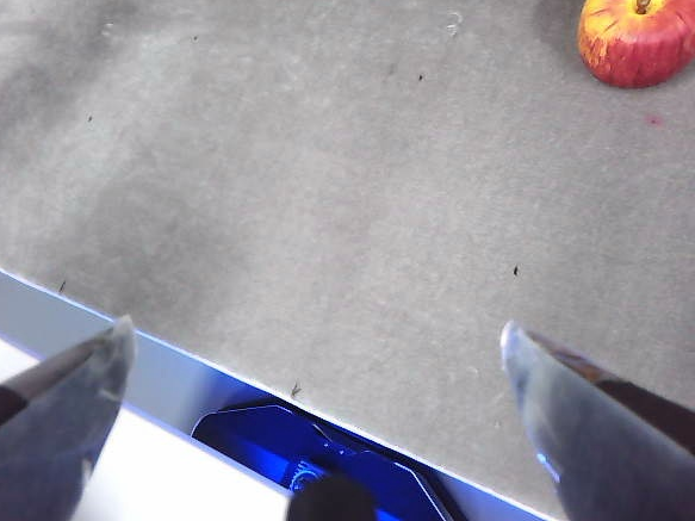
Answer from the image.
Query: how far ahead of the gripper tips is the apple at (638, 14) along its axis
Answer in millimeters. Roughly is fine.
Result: ~239 mm
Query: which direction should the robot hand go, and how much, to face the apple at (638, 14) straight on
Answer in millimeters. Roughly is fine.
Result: right 193 mm, up 78 mm
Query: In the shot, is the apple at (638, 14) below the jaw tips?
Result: no
